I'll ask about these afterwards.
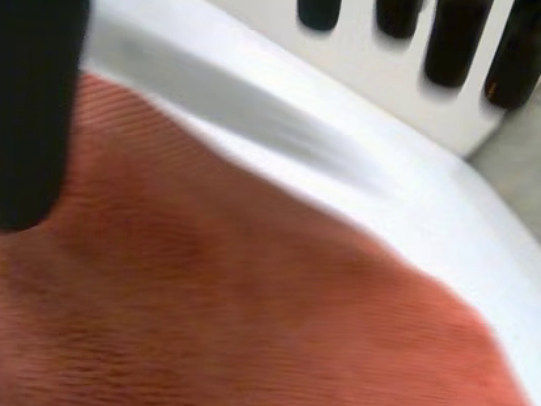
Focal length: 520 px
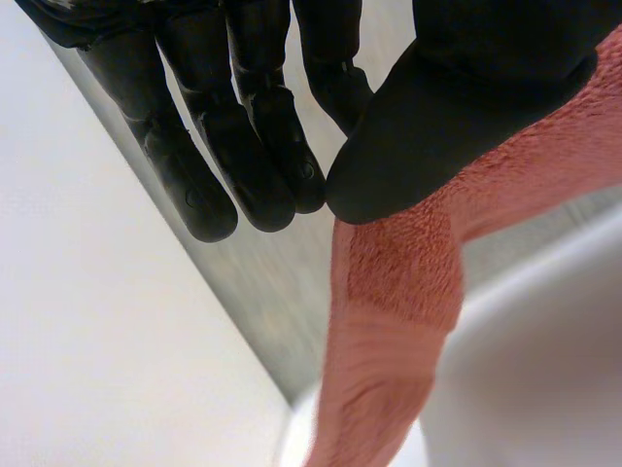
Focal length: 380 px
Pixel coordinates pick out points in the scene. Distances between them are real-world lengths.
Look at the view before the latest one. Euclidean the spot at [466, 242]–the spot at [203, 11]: 34.5 centimetres
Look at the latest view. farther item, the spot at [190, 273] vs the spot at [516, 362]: The spot at [190, 273]
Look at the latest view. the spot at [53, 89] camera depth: 57.3 centimetres
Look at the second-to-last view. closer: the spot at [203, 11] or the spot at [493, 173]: The spot at [203, 11]
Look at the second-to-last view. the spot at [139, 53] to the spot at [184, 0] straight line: 19.8 centimetres
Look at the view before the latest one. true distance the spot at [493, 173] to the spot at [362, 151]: 39.0 centimetres
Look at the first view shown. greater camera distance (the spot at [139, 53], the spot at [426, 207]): The spot at [426, 207]
